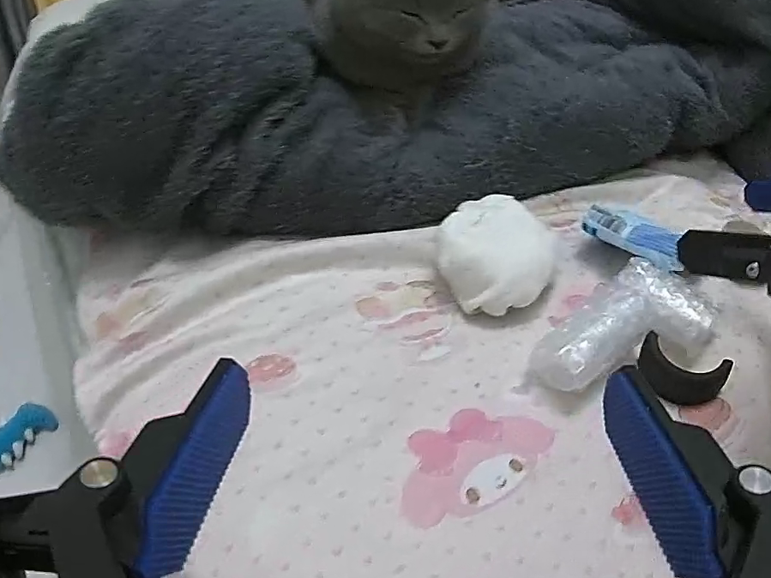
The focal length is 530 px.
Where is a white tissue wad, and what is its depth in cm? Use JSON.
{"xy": [496, 257], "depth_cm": 27.0}
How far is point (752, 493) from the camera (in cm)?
6.6
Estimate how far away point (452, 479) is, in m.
0.200
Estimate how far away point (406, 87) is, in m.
0.368
